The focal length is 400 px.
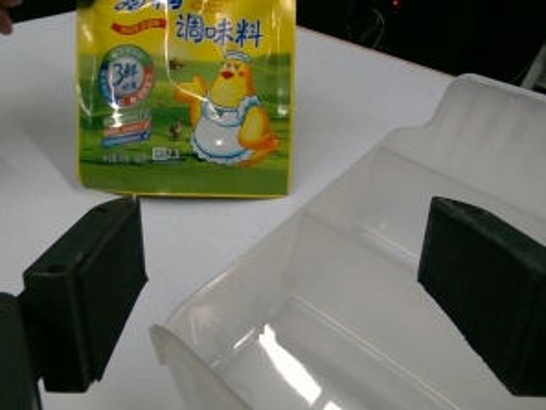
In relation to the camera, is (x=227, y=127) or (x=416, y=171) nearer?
(x=416, y=171)

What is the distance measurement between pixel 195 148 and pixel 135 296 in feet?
0.601

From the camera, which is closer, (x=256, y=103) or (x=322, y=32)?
(x=256, y=103)

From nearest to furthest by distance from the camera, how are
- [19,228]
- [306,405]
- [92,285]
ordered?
[92,285], [306,405], [19,228]

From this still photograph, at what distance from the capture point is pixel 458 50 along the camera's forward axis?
157.8cm

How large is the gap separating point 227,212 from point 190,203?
27 millimetres

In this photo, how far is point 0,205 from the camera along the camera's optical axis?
259 millimetres

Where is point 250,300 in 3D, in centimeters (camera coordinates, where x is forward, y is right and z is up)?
(18.8, -1.1, -4.5)

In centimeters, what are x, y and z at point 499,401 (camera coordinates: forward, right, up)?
(16.0, 8.7, -7.6)

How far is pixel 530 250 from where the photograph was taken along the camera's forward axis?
0.251 ft

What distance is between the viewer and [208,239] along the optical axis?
9.88 inches

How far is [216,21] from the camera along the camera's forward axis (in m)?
0.259

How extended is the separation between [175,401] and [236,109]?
17.8 cm

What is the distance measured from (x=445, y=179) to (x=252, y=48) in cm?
14.7

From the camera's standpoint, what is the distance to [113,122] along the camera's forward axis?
259mm

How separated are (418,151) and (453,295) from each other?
0.191 m

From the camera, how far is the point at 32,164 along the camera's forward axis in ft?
0.963

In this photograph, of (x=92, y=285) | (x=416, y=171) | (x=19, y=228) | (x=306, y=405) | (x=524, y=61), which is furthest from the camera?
(x=524, y=61)

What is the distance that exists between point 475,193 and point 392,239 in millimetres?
65

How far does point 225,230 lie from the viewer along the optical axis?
0.848 ft

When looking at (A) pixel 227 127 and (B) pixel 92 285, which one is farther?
(A) pixel 227 127

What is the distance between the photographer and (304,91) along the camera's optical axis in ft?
1.350

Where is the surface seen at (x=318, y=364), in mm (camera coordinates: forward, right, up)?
(194, 22, -77)
